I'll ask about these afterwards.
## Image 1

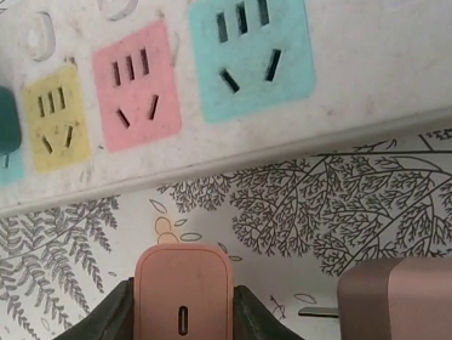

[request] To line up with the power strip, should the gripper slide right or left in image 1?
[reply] Right
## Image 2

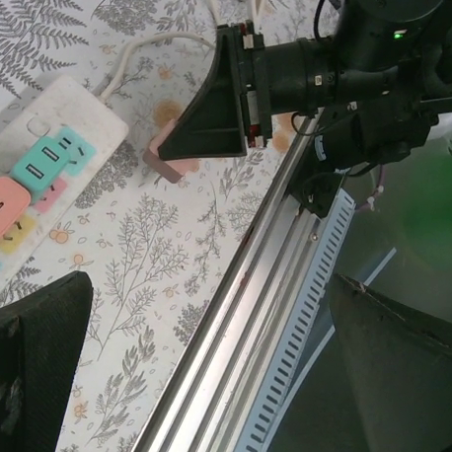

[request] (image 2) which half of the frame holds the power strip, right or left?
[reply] Left
